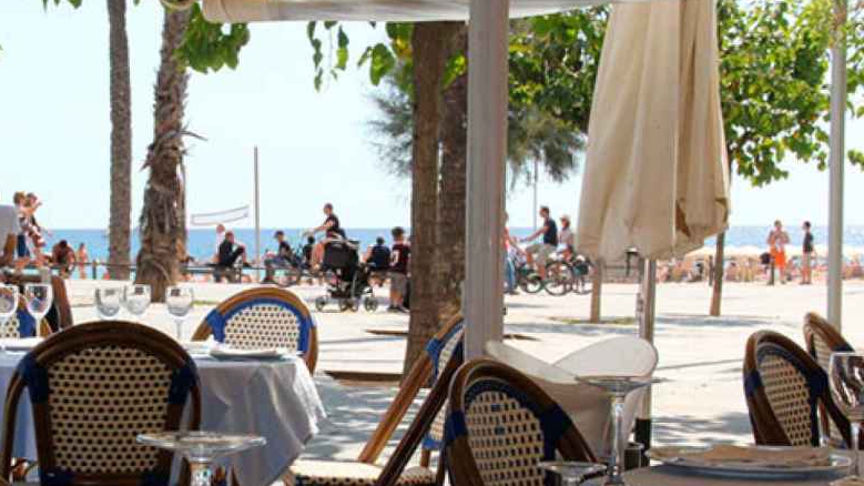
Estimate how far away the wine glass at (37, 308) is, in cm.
676.6
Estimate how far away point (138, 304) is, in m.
6.957
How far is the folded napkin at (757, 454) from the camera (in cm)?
360.9
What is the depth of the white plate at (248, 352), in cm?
639.1
